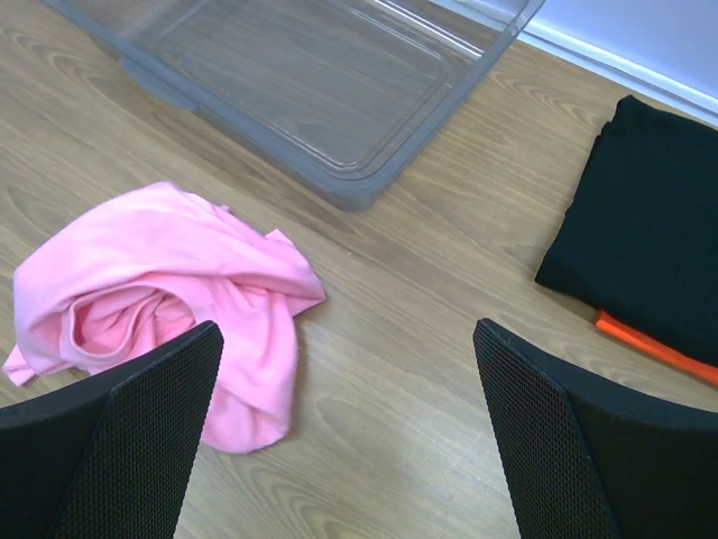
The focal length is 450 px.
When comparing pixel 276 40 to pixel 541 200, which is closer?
pixel 541 200

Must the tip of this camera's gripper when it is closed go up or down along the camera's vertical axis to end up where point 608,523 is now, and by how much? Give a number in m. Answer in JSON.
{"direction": "down", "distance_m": 0.021}

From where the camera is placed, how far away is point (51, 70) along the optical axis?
0.492 metres

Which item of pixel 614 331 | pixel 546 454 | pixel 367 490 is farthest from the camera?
pixel 614 331

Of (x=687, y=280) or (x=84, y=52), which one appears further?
(x=84, y=52)

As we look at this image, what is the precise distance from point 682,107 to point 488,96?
0.685 feet

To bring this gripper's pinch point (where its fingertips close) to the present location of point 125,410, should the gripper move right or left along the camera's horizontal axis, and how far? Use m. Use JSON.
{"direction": "left", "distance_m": 0.044}

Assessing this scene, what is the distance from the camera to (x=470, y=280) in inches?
15.29

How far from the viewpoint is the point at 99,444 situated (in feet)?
0.270

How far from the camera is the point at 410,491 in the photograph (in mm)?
326

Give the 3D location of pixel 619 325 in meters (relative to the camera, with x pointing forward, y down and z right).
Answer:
(0.354, 0.042, 0.208)

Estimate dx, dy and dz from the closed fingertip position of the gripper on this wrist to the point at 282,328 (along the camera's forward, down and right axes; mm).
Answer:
(187, 23, -55)

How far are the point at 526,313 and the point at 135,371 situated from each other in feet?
1.101

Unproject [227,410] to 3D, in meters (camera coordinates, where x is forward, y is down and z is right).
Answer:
(0.335, 0.104, -0.102)

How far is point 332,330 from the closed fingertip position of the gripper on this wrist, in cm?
22.7

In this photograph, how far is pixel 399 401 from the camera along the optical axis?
350 mm

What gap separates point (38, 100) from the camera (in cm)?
47.6

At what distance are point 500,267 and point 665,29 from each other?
31.1 cm

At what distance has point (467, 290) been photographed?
38.5 cm

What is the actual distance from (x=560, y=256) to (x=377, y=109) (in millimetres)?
239

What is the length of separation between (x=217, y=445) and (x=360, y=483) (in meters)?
0.110

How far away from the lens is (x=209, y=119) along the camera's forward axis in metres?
0.459

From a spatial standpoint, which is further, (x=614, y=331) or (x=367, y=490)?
(x=614, y=331)

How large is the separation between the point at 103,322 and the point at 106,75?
1.041 ft

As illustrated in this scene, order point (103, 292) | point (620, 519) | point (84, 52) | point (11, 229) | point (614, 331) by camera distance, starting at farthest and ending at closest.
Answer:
point (84, 52) → point (11, 229) → point (614, 331) → point (103, 292) → point (620, 519)

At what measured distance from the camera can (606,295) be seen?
34.1cm

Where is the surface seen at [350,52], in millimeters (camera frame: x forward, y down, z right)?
(495, -248, -12)
